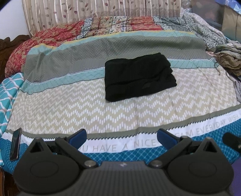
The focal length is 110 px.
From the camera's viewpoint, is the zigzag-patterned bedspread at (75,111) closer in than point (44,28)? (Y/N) Y
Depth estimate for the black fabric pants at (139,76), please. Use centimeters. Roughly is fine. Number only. 40
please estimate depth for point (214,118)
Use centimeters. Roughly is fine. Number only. 28
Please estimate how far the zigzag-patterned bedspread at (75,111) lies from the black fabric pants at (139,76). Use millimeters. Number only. 264
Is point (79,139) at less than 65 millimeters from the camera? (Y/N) N
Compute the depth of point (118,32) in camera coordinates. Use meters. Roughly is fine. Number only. 0.65
